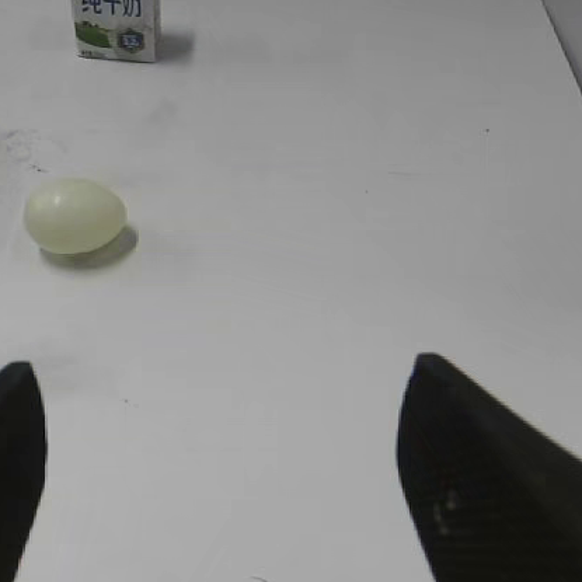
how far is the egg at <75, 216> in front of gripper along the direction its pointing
About 0.251 m.

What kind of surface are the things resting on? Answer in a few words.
a plain, whitish-grey flat surface

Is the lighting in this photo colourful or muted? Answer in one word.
muted

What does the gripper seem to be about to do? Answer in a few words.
pick up an egg

